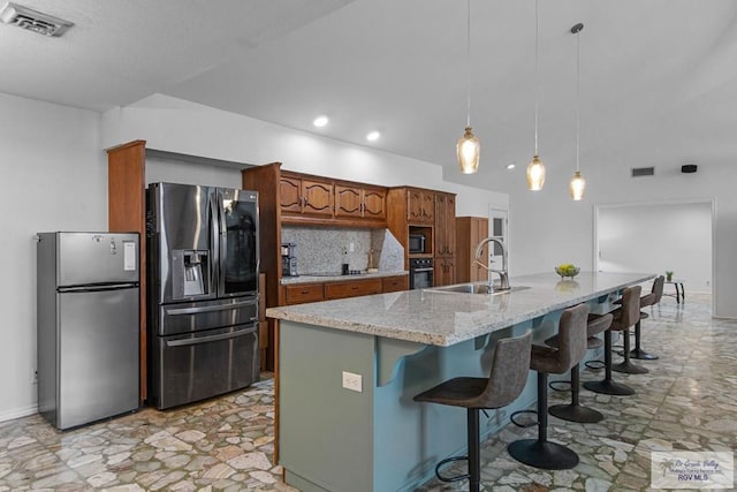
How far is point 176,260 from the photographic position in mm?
3561

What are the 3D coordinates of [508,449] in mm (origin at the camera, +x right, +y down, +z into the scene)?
(852, 1241, 2770)

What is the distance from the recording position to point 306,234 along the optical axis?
537 cm

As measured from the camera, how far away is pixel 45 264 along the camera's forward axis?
3328 mm

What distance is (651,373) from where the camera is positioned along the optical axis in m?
4.40

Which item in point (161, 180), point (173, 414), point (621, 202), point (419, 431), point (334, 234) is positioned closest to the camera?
point (419, 431)

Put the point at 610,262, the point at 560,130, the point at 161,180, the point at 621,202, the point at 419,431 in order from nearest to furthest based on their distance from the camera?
the point at 419,431
the point at 161,180
the point at 560,130
the point at 621,202
the point at 610,262

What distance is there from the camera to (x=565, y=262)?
9.55 metres

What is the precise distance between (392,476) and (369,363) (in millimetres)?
581

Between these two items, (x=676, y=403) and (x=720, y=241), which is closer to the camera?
(x=676, y=403)

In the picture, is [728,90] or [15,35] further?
[728,90]

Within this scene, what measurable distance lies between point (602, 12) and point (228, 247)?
4.09m

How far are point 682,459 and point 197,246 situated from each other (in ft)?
11.8

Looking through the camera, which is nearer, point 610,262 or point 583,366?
point 583,366

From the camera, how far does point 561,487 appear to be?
2.35m

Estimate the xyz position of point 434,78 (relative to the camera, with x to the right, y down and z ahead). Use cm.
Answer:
(68, -172, 468)

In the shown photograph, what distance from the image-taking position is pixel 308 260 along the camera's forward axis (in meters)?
5.39

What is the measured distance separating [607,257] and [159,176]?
11.8 meters

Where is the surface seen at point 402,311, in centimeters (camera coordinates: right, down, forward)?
(18, 34, 235)

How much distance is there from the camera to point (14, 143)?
3.37 m

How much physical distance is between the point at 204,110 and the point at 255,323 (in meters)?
1.99

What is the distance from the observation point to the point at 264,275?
14.4 feet

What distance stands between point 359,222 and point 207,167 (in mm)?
1919
